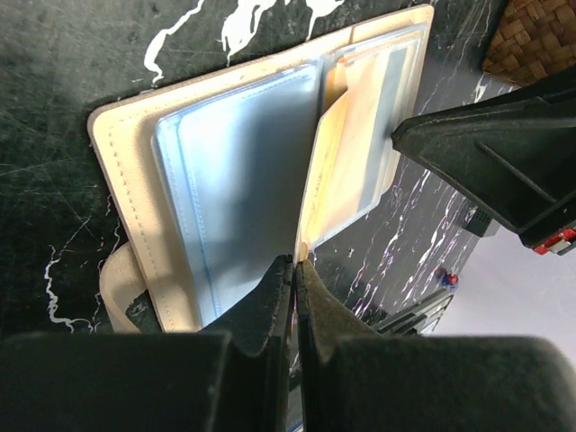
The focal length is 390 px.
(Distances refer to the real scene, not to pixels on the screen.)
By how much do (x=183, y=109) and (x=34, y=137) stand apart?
34 millimetres

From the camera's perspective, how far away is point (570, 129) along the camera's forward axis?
165 millimetres

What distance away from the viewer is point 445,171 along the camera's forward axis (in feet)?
0.614

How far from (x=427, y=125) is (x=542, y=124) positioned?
0.047 m

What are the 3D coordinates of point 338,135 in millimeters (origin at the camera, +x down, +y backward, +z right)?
(-33, -160, 21)

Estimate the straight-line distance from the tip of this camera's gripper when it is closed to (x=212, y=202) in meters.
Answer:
0.042

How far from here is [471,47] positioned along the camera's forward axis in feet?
0.812

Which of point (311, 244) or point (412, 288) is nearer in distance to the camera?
point (311, 244)

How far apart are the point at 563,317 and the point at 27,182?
0.842m

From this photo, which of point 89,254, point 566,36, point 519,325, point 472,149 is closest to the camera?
point 89,254

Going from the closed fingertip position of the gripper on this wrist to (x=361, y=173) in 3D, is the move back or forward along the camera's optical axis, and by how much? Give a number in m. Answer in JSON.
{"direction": "forward", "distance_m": 0.042}

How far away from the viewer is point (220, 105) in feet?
0.361

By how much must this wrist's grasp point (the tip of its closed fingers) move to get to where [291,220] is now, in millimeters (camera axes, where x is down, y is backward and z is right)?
(-17, -18, 0)

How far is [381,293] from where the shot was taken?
37.3cm

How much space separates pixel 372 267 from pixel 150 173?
0.782ft

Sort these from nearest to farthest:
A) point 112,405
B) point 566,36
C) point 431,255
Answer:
point 112,405, point 566,36, point 431,255

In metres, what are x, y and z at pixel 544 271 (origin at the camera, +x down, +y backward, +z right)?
(0.103, -0.702, 0.478)

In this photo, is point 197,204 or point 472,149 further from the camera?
point 472,149

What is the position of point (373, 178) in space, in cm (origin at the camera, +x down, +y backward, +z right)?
(-2.0, -20.4, 4.5)

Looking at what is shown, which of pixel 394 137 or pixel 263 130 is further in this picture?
pixel 394 137

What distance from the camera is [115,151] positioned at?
0.318ft

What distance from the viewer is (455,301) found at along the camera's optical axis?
0.804 m

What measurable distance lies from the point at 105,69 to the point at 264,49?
1.98 inches

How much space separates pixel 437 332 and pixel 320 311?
32.96 inches

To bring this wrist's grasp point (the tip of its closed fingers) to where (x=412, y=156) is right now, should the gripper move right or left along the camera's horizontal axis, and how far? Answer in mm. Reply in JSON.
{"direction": "right", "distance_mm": 59}

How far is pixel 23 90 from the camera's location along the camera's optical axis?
0.080 metres

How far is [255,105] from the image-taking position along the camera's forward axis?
0.394 feet
